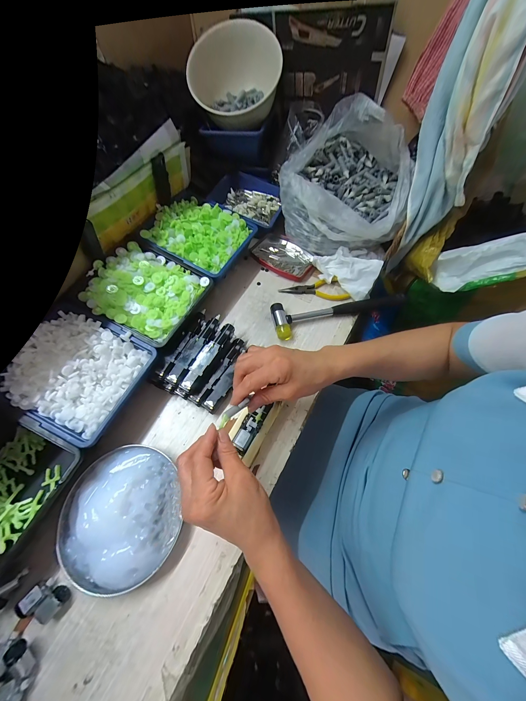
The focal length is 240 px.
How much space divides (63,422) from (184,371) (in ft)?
0.499

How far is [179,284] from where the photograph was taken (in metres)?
0.378

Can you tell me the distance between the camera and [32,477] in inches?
12.47

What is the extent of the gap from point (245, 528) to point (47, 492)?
289mm

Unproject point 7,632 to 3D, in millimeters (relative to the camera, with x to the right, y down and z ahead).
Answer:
(-271, 298, 254)

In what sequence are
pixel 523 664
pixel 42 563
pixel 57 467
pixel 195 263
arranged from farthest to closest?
pixel 195 263 → pixel 57 467 → pixel 42 563 → pixel 523 664

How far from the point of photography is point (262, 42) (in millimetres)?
437

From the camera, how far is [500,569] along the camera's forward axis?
15.1 cm

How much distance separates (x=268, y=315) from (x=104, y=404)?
27.3 cm

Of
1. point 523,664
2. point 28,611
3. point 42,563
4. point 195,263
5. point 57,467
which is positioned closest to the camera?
point 523,664

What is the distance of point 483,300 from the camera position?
17.55 inches

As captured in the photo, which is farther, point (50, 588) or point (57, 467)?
point (57, 467)

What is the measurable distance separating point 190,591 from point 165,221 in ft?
1.680

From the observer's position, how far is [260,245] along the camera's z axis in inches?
19.71

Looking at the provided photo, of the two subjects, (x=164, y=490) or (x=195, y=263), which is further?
(x=195, y=263)

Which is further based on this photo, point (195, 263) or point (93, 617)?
point (195, 263)

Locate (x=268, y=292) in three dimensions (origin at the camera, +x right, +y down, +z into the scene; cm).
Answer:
(0.9, -10.7, 44.5)

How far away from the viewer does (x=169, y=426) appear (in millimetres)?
345

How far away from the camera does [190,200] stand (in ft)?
1.452

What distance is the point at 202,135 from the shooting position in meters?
0.463

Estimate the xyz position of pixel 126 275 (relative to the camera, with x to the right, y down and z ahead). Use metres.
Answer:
(-0.209, -0.115, 0.368)

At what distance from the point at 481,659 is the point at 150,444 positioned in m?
0.343

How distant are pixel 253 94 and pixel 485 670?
771mm
